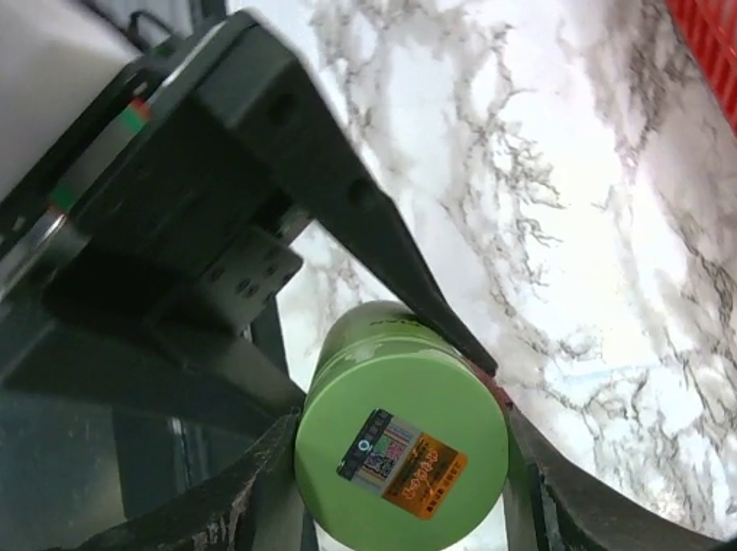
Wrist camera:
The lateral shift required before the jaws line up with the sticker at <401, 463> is 0.1 cm left.
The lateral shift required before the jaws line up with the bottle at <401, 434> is 0.1 cm left.
